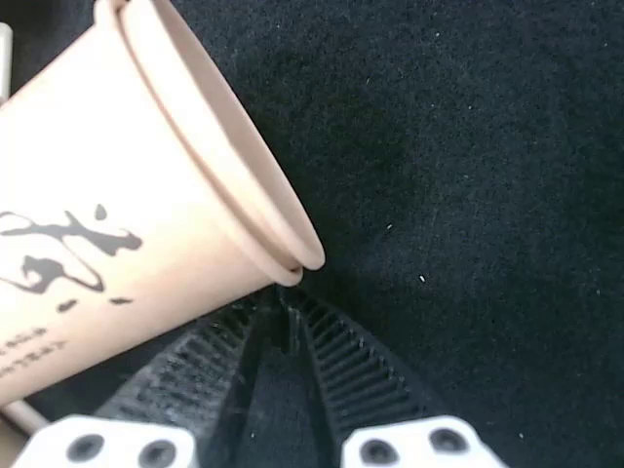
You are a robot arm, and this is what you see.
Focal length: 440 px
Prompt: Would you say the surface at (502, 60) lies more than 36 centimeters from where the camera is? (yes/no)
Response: No

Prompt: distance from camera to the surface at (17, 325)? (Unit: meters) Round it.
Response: 0.10 meters

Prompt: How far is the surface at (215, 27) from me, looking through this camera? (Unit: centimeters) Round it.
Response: 15 centimeters

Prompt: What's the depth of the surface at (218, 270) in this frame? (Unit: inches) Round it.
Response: 4 inches

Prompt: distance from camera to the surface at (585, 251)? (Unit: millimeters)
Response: 148 millimeters

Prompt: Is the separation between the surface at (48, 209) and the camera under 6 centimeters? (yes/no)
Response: No

